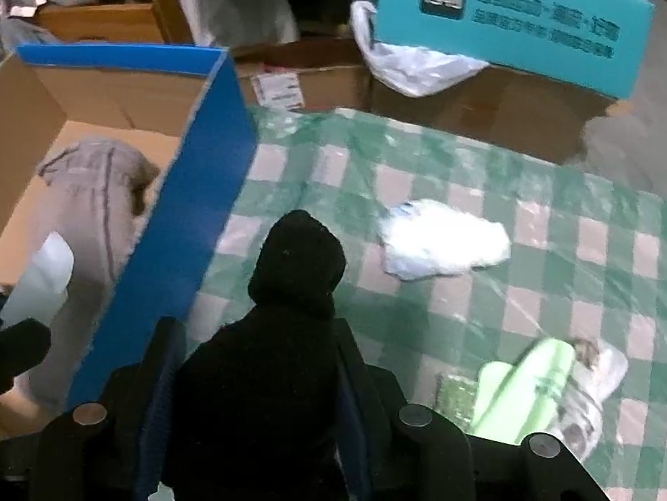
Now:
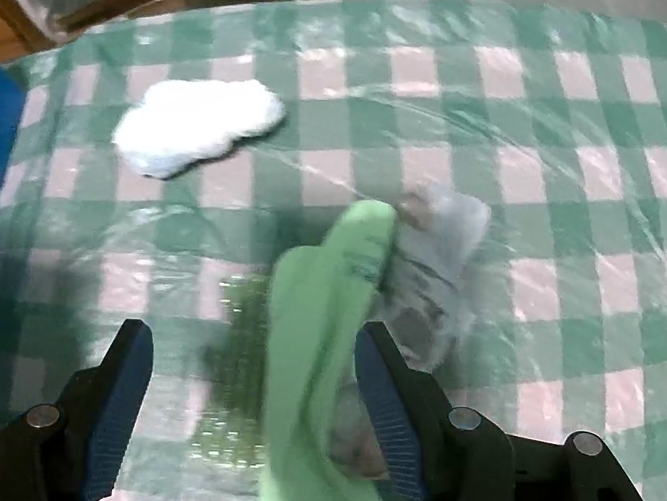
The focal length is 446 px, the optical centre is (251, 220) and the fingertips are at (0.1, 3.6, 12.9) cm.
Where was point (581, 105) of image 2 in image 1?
out of view
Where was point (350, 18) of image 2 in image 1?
[560, 184]
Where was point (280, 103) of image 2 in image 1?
[510, 246]
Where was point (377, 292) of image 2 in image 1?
[556, 409]
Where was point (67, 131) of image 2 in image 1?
[317, 206]
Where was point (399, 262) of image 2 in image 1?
[572, 389]
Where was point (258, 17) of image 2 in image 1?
[492, 159]
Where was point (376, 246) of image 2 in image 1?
[560, 375]
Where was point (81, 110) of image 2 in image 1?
[331, 190]
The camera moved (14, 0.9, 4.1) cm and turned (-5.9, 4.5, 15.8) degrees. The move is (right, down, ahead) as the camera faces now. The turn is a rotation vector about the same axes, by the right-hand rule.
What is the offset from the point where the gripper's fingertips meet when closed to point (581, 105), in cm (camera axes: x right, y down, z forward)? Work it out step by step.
In image 1: out of view, so can't triangulate
Depth ~ 22.8 cm
Right of the camera ~ 21.8 cm
Down from the camera ~ -7.6 cm
From the fingertips = (right, down, depth) - fingertips = (21.8, -7.6, 22.8) - (0.1, 3.6, 12.9) = (21.7, -11.2, 9.9) cm
Would closing now pinch that exact spot? no
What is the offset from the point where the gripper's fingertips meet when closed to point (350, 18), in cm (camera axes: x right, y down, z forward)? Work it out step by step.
In image 1: (560, 184)
Lens distortion: too large to triangulate
Depth ~ 26.9 cm
Right of the camera ~ 6.5 cm
Down from the camera ~ -13.4 cm
From the fingertips = (right, down, depth) - fingertips = (6.5, -13.4, 26.9) - (0.1, 3.6, 12.9) = (6.4, -17.0, 14.0) cm
Would closing now pinch that exact spot? no
